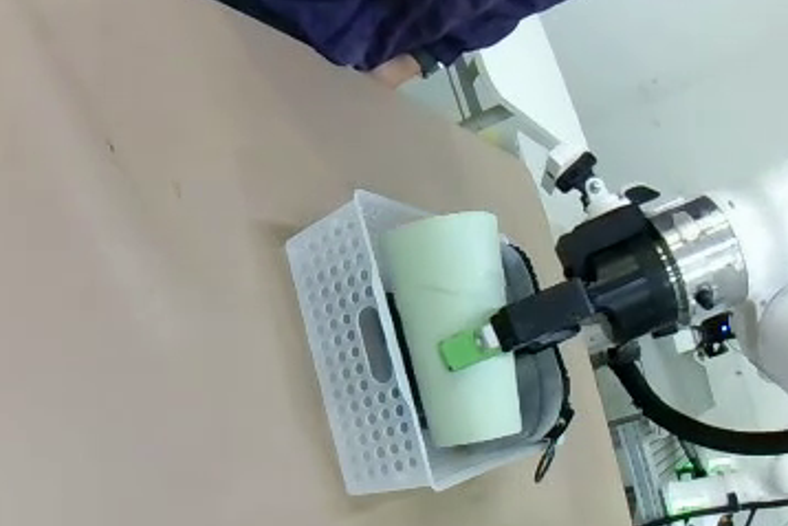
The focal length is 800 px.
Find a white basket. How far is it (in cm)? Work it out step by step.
Position in the image: (384, 445)
Endpoints: (325, 217), (452, 486)
Size in pixels = sqrt((452 - 325)**2 + (486 - 217)**2) = 297 px
Physical size ~ 20.8 cm
Distance from the camera = focal length * physical size / size in pixels = 800 * 20.8 / 297 = 56.0 cm
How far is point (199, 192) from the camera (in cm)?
51.8
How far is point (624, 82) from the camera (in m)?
3.254
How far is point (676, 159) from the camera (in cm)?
316.5
